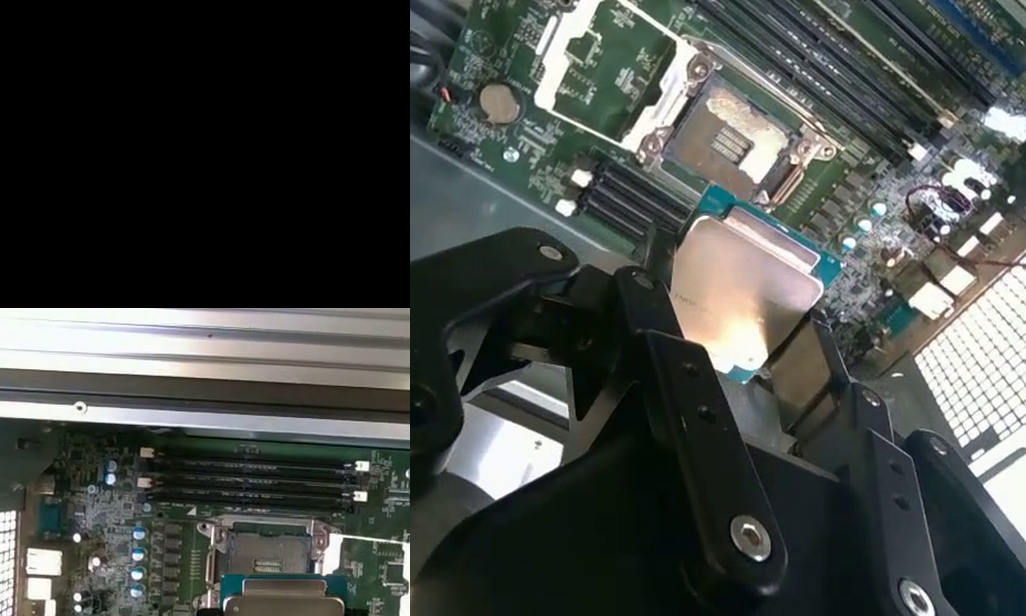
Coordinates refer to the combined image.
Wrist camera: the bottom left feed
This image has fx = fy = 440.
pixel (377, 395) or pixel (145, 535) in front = pixel (377, 395)
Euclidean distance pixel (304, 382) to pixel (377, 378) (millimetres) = 27
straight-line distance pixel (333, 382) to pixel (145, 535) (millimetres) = 198
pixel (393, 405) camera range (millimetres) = 159
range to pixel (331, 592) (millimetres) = 151
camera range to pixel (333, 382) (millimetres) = 162
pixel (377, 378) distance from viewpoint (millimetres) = 160
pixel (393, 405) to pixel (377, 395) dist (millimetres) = 7
